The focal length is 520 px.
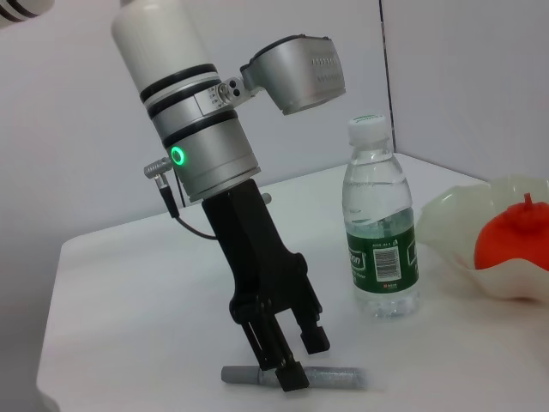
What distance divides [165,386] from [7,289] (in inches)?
20.47

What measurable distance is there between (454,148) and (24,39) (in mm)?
642

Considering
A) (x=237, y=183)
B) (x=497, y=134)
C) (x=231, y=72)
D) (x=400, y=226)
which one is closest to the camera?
(x=237, y=183)

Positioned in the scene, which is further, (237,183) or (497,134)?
(497,134)

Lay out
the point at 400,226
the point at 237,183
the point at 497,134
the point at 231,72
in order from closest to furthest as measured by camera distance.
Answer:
the point at 237,183
the point at 400,226
the point at 497,134
the point at 231,72

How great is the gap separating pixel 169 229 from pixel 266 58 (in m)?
0.508

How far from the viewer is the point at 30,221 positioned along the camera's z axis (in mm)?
808

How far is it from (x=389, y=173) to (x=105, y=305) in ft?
1.160

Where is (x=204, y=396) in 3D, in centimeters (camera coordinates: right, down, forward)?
(-5.9, 14.9, 41.1)

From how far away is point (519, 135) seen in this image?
658 millimetres

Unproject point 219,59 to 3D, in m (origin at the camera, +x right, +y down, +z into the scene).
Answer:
(-0.097, -0.233, 0.824)

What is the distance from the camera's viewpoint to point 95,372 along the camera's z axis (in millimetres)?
469

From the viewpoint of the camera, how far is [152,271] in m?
0.651

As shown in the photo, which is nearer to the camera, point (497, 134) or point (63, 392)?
point (63, 392)

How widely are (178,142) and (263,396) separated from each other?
0.204m

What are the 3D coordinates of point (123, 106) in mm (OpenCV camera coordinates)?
(-242, -154, 804)

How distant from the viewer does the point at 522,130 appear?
0.651m

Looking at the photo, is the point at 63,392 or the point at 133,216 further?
the point at 133,216

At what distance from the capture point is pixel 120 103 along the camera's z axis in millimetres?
801

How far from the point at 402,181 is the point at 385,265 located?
0.238 ft

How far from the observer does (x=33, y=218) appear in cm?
80.9

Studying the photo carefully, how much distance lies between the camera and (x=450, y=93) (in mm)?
768

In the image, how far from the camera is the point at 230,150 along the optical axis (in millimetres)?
346
